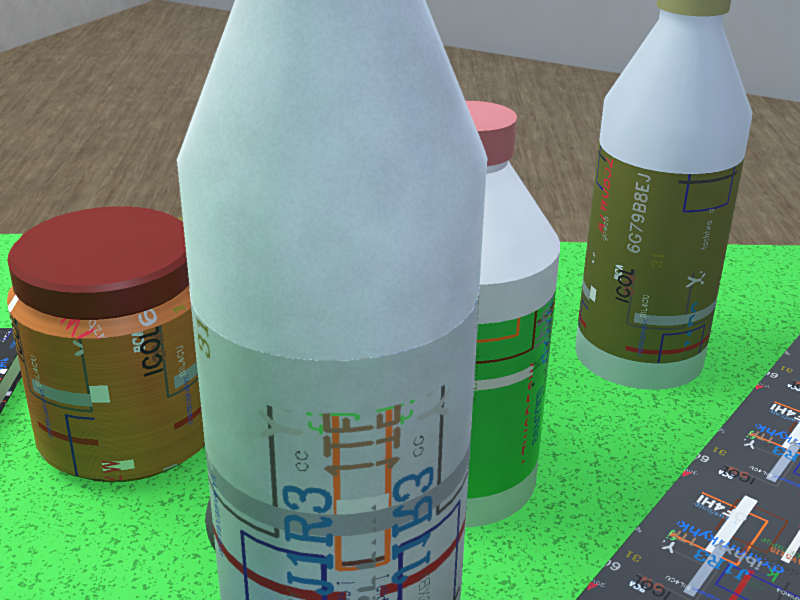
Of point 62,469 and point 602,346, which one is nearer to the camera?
point 62,469

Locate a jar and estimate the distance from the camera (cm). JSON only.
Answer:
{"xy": [107, 342], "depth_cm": 39.2}

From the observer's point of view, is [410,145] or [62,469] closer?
[410,145]

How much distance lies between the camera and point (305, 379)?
246 millimetres

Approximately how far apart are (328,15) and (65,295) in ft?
0.676

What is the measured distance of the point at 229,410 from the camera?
0.262 m

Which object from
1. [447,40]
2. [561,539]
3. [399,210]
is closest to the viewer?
[399,210]

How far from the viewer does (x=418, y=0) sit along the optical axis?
23.2 centimetres

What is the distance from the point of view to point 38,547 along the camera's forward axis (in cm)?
39.9

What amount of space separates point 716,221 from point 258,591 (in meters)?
0.271

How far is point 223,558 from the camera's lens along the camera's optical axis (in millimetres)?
298

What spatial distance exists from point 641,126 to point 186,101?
2885 mm

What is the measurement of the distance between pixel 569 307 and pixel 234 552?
313 mm

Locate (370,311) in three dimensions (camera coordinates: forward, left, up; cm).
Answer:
(23.7, 0.7, -0.3)

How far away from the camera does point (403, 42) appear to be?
0.743 ft

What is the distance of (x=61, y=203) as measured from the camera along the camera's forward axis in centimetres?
252.8

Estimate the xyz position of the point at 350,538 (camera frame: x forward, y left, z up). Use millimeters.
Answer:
(271, 13, -62)

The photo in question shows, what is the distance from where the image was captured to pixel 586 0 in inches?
134.49
